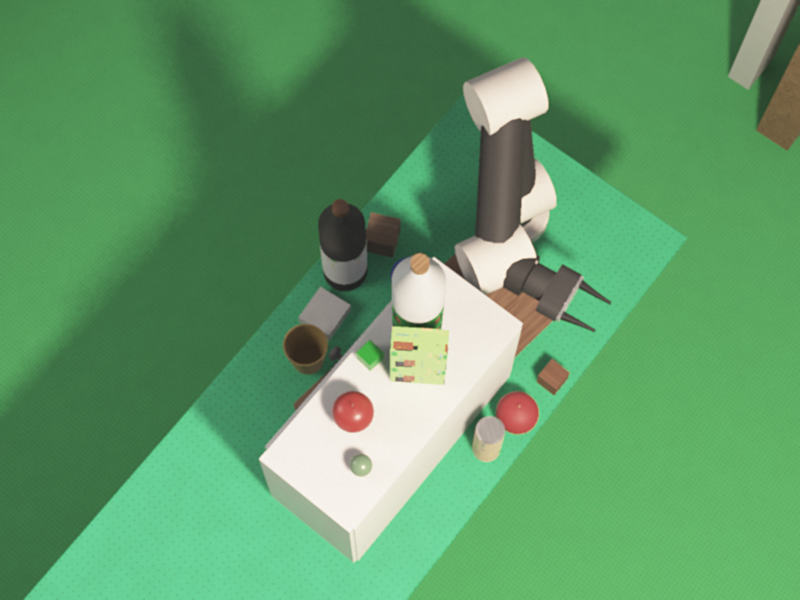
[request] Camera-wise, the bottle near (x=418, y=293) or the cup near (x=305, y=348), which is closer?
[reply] bottle
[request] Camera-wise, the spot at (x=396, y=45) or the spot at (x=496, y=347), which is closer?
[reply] spot at (x=496, y=347)
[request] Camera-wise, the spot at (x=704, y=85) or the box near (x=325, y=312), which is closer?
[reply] box near (x=325, y=312)
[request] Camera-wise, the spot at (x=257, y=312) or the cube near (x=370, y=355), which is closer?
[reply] cube near (x=370, y=355)
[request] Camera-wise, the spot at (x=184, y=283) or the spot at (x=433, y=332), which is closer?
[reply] spot at (x=433, y=332)
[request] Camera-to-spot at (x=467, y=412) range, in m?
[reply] 2.69
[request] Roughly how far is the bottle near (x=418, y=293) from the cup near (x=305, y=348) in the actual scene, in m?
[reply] 0.58
